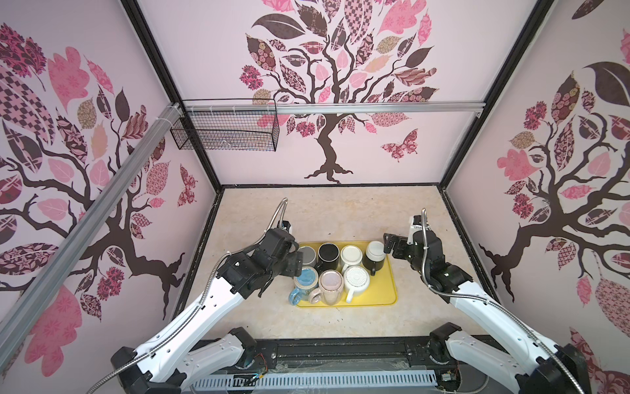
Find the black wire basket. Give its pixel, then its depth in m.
(202, 123), 0.966 m
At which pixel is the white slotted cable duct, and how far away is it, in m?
(298, 380), 0.716 m
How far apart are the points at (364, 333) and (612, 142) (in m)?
0.819
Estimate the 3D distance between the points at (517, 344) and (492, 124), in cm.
84.4
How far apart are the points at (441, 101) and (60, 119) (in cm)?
115.2
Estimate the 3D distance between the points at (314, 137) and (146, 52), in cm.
64.4
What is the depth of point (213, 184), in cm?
120.7
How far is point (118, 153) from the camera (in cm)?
66.2
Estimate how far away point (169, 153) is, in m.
0.840
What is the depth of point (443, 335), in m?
0.657
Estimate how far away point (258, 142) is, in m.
0.872
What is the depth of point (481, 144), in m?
1.028
